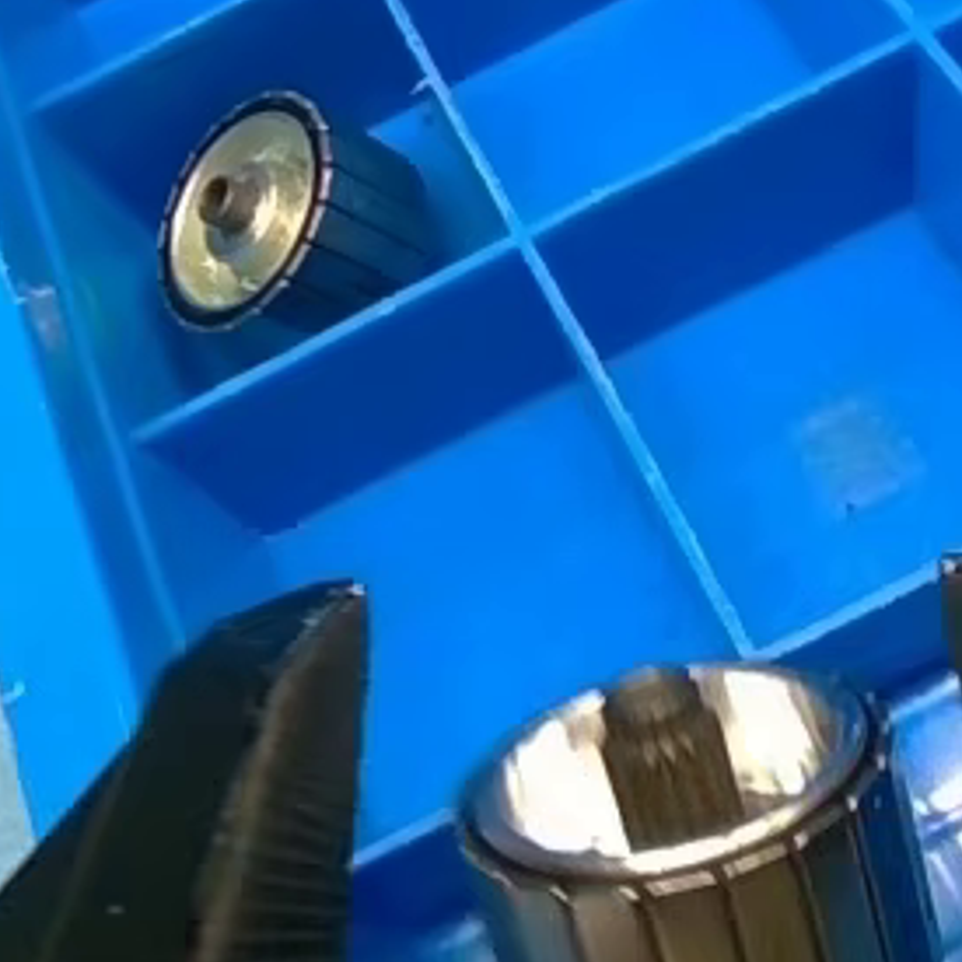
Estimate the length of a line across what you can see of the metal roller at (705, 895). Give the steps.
Physical span ≈ 3.3 cm
Endpoints: (495, 948), (906, 845)
Apparent span = √((906 − 495)² + (948 − 845)²) = 424 px
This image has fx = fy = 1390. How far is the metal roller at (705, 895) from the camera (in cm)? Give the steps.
Depth = focal length × physical span / apparent span = 1390 × 3.3 / 424 = 10.8 cm
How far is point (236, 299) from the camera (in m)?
0.19
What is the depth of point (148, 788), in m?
0.08
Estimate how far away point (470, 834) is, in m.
0.11
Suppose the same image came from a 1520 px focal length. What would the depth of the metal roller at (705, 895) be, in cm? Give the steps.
Depth = focal length × physical span / apparent span = 1520 × 3.3 / 424 = 11.8 cm
